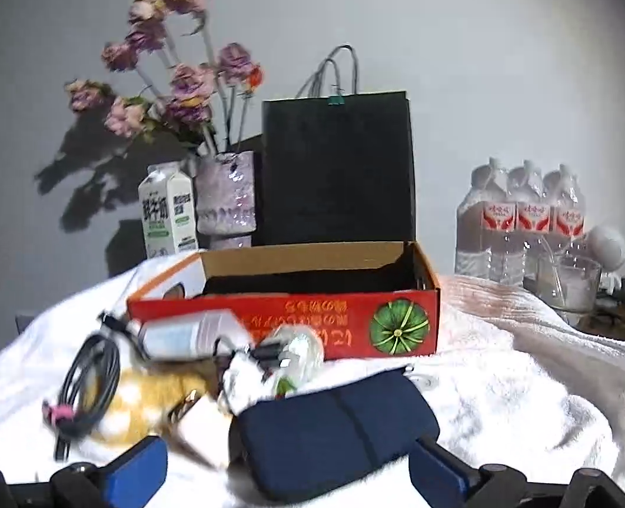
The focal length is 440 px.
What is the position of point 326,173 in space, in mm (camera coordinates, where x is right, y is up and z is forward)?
(23, 129, 694)

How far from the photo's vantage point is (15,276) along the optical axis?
1.160 metres

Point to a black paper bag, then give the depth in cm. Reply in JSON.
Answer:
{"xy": [338, 168], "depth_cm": 68.5}

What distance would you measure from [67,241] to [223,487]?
1.018 metres

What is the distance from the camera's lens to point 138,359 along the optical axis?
31.5 cm

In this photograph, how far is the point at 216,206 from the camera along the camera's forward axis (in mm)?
747

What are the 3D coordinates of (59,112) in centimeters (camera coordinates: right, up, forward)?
(-64.3, 40.2, 97.1)

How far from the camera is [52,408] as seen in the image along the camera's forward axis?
28.9 centimetres

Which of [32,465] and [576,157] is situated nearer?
[32,465]

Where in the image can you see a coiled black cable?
(89, 380)

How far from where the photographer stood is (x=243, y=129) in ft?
2.692

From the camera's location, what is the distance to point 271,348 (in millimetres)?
306

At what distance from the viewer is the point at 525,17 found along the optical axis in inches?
24.34

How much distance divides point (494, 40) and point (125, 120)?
0.626 m

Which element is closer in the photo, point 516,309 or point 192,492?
point 192,492

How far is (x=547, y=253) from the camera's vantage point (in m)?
0.663

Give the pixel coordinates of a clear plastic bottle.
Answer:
(194, 333)

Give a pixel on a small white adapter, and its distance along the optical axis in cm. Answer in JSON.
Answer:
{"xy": [203, 427], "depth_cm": 24.3}

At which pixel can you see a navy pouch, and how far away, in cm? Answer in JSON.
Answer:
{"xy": [335, 432], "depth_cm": 24.5}

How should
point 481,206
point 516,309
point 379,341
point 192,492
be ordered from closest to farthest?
point 192,492 < point 379,341 < point 516,309 < point 481,206

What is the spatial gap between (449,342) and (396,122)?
1.166 feet

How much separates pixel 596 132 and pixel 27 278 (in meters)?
1.467

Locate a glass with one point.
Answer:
(567,283)
